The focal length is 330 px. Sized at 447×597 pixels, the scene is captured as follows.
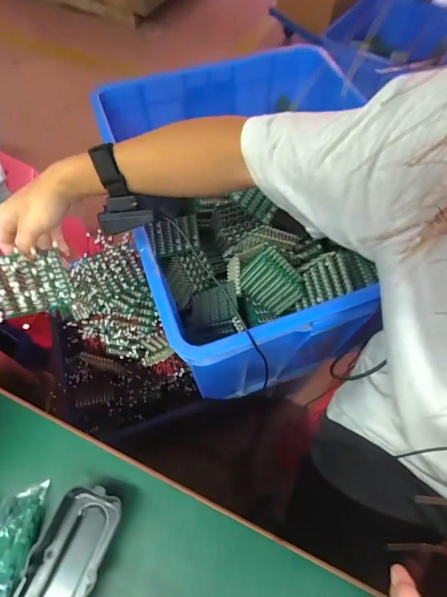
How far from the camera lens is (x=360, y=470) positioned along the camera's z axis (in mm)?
455

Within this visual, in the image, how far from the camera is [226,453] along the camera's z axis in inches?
35.05

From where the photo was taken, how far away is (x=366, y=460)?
17.94 inches

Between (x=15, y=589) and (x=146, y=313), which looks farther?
(x=146, y=313)

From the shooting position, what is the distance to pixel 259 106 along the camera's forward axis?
0.82m

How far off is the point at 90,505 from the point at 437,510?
1.427ft

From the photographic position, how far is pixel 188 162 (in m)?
0.38

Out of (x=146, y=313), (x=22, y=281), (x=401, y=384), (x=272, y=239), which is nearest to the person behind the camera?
(x=401, y=384)

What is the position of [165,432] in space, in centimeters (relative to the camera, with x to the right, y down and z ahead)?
(-15.8, 36.6, 89.2)

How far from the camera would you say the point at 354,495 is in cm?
44.8

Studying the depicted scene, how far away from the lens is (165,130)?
1.234 feet

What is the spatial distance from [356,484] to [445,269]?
1.089 feet

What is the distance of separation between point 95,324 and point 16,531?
0.40 m

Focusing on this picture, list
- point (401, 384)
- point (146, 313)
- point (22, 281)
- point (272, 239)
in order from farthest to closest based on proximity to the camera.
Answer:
point (146, 313), point (272, 239), point (22, 281), point (401, 384)

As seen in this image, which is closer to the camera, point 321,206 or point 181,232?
point 321,206

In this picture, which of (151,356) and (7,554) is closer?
(7,554)

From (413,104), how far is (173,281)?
500 mm

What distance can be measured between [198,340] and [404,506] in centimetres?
38.8

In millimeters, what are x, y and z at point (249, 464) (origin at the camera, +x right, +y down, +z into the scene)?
(72, 451, 878)

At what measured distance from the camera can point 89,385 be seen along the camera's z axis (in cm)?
68.4

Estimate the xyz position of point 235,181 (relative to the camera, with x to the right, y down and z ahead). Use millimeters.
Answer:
(15, -133, 394)

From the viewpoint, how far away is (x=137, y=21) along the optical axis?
2132 millimetres

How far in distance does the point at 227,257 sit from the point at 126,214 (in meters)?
0.33
